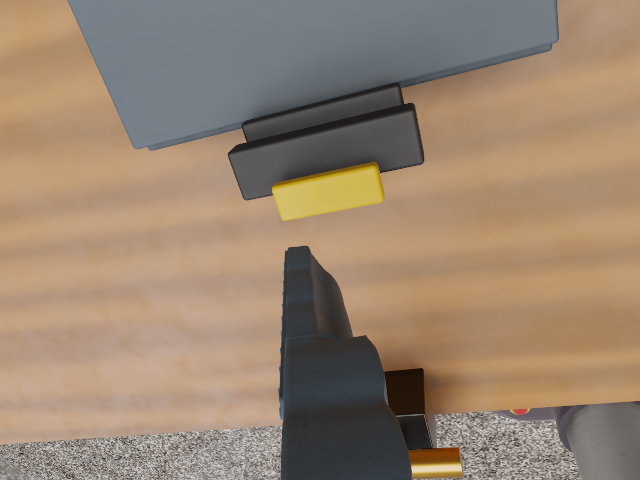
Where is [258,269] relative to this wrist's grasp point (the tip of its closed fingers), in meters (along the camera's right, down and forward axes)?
(-0.036, 0.003, 0.187)

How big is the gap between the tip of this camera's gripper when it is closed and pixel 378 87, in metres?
0.103

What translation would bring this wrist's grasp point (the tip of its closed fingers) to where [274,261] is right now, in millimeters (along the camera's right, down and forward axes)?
(-23, -3, 181)

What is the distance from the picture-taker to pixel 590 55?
0.902 feet

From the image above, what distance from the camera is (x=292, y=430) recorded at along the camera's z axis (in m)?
0.089

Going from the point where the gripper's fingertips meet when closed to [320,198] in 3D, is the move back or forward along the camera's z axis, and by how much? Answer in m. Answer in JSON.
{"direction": "forward", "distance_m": 0.028}

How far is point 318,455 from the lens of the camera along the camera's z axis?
82 mm

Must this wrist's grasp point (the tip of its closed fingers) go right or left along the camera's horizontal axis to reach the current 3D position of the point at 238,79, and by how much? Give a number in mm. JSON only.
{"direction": "left", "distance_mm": 29}

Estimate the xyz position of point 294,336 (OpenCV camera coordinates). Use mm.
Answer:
(-7, 25, 123)

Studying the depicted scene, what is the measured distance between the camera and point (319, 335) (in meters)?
0.122

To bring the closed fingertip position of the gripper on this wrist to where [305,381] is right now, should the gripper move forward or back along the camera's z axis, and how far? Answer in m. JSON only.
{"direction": "back", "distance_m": 0.090}

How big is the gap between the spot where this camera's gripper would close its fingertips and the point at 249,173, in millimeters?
69

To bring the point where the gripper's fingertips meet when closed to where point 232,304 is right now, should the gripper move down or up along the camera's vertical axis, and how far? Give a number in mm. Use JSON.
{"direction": "down", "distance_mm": 34}

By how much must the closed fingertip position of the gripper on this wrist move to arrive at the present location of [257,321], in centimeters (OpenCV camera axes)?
(-4.0, 4.8, 21.1)

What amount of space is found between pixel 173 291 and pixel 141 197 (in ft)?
0.278

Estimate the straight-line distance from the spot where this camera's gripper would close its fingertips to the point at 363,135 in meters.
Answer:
0.077

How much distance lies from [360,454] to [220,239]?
1.001 ft

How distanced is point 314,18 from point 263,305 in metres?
0.236

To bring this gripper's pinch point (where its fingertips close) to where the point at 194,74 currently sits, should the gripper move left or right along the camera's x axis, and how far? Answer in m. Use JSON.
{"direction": "left", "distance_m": 0.051}

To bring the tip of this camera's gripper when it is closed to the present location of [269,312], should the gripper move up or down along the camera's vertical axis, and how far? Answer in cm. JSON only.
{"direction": "down", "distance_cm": 4.0}
